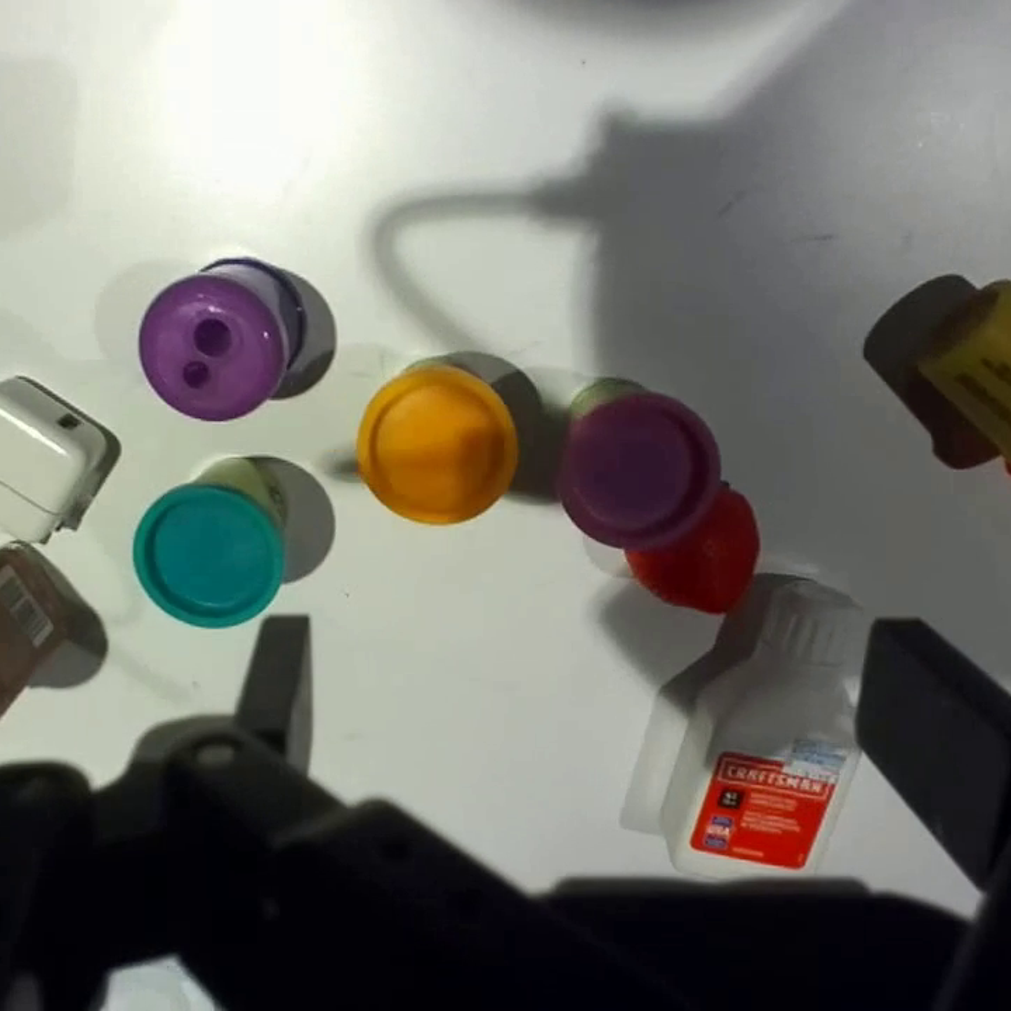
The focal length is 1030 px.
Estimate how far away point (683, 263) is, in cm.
35.3
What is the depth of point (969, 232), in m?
0.344
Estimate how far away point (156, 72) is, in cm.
34.3
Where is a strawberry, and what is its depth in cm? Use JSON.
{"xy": [708, 560], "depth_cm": 33.9}
